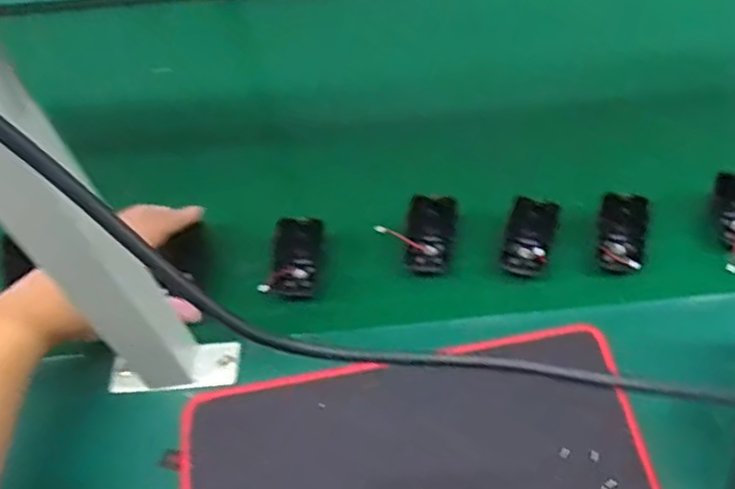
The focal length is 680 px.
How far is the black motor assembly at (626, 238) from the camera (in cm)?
60.1
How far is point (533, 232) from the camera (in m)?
0.588
